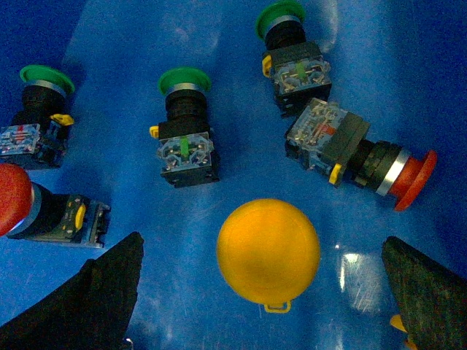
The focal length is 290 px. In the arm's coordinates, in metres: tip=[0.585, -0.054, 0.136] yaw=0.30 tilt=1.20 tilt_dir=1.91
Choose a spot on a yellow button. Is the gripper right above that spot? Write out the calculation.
Yellow button: at (268, 250)
Spot straight below the gripper: (258, 240)
Gap right in the picture ≈ 0.003 m
Gap up in the picture ≈ -0.004 m
Picture right, in the arm's axes = (cos(yaw), sin(yaw)) = (cos(0.30), sin(0.30)) = (0.955, 0.296)
Picture up, in the arm's axes = (-sin(yaw), cos(yaw)) = (-0.296, 0.955)
Move = gap right × picture right + gap up × picture up = 0.003 × (0.955, 0.296) + (-0.004) × (-0.296, 0.955) = (0.004, -0.003) m
New position = tip + move = (0.585, -0.054) + (0.004, -0.003) = (0.589, -0.057) m
Length of the move = √(0.004² + (-0.003)²) = 0.005 m
Lined up (within 0.02 m)? 0.005 < 0.02, so yes
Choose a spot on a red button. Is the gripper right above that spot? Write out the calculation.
Red button: at (379, 164)
Spot straight below the gripper: (258, 240)
Gap right in the picture ≈ 0.066 m
Gap up in the picture ≈ 0.055 m
Picture right, in the arm's axes = (cos(yaw), sin(yaw)) = (cos(0.30), sin(0.30)) = (0.955, 0.296)
Picture up, in the arm's axes = (-sin(yaw), cos(yaw)) = (-0.296, 0.955)
Move = gap right × picture right + gap up × picture up = 0.066 × (0.955, 0.296) + 0.055 × (-0.296, 0.955) = (0.047, 0.072) m
New position = tip + move = (0.585, -0.054) + (0.047, 0.072) = (0.632, 0.018) m
Length of the move = √(0.047² + 0.072²) = 0.086 m
Lined up (within 0.02 m)? 0.086 ≥ 0.02, so no
